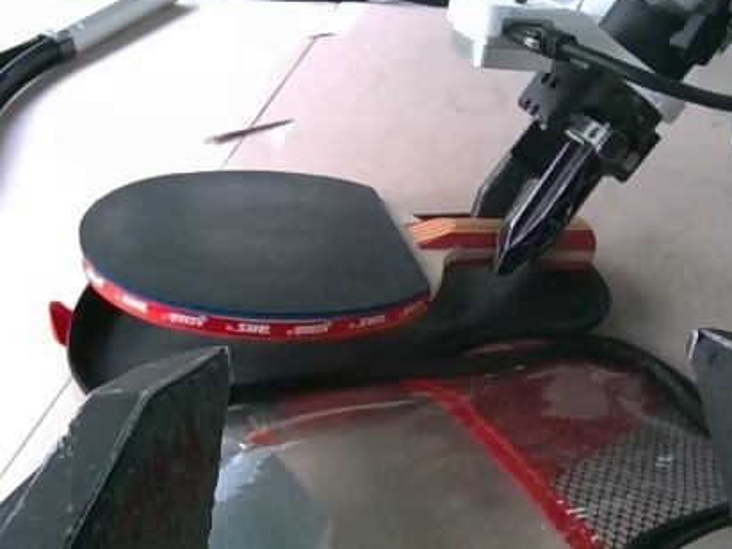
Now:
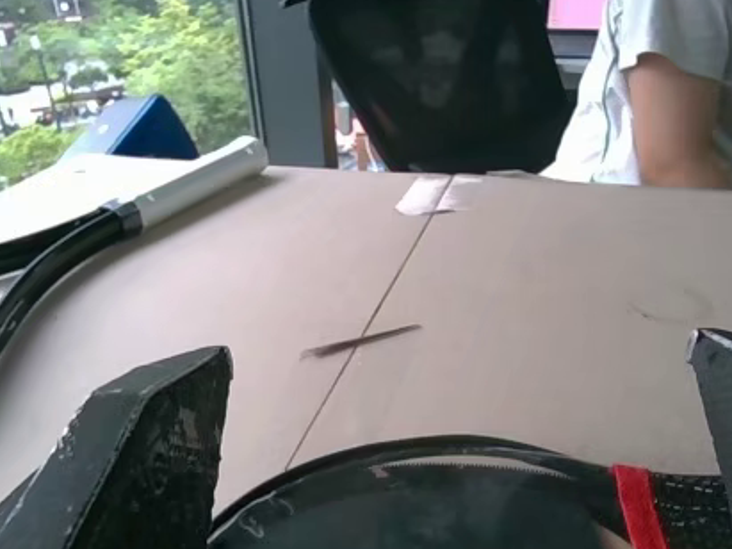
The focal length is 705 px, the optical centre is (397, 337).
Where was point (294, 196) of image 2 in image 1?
[204, 23]
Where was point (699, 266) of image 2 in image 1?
[508, 73]
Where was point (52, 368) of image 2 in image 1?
[23, 157]
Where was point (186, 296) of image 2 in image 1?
[118, 105]
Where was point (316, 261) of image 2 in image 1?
[220, 76]
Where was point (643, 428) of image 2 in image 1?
[432, 179]
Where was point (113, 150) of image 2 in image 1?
out of view
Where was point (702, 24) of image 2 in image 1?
out of view
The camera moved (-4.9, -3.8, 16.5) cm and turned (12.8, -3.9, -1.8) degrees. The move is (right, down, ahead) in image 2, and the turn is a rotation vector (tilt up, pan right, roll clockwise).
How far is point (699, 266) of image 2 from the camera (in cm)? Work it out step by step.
Match in image 1: (508, 73)
Lens distortion: small
With the camera's turn undone = (508, 73) rotated by (-12.8, 3.9, 1.8) degrees = (556, 243)
Parallax in x = 556 - 699 = -143 px
Pixels from centre = 556 - 397 = 159 px
Depth = (focal length * move right - pixels from centre * move ahead) / parallax = (705 * (-4.9) - 159 * 16.5) / (-143) = (-3454.5 - 2623.5) / (-143) = -6078 / (-143) = 42.5 cm
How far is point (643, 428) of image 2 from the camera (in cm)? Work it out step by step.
Match in image 1: (432, 179)
Lens distortion: small
With the camera's turn undone = (432, 179) rotated by (-12.8, 3.9, 1.8) degrees = (482, 341)
Parallax in x = 482 - 643 = -161 px
Pixels from centre = 482 - 397 = 85 px
Depth = (focal length * move right - pixels from centre * move ahead) / parallax = (705 * (-4.9) - 85 * 16.5) / (-161) = (-3454.5 - 1402.5) / (-161) = -4857 / (-161) = 30.2 cm
